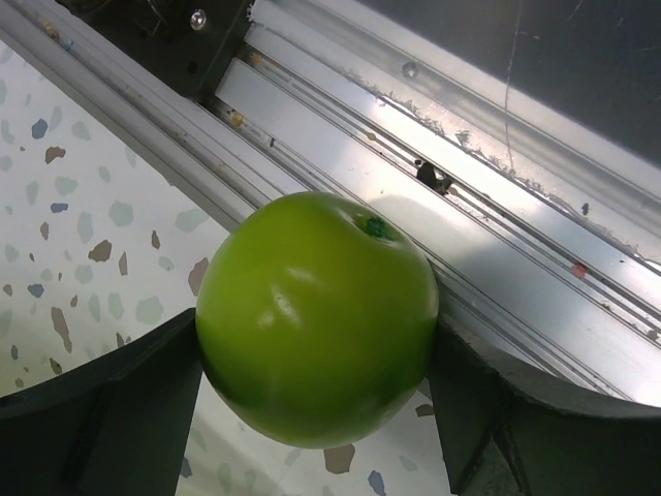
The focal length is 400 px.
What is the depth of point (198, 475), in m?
0.212
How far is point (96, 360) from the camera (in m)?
0.095
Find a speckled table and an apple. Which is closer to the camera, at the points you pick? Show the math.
Speckled table: pixel (62, 207), depth ≈ 24.9 cm
Apple: pixel (315, 315), depth ≈ 10.0 cm
Compare the depths: 10.0 < 24.9
Answer: apple
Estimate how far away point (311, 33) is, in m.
0.182
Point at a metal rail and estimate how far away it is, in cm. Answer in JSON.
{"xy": [496, 207], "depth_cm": 15.4}
